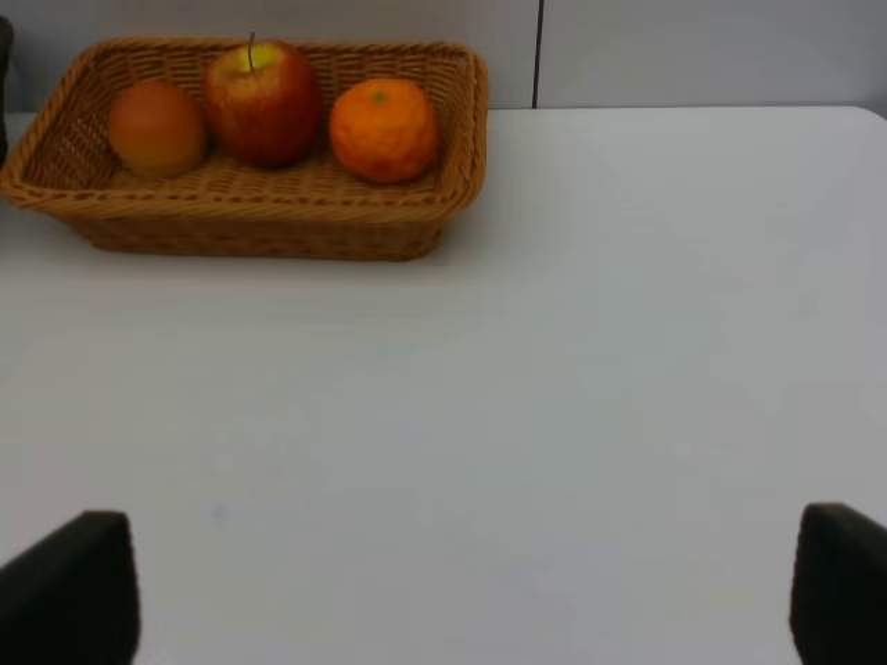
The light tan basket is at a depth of 52 centimeters.
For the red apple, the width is 8 centimeters.
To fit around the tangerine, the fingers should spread 8 centimeters.
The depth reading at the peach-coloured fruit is 58 centimeters.
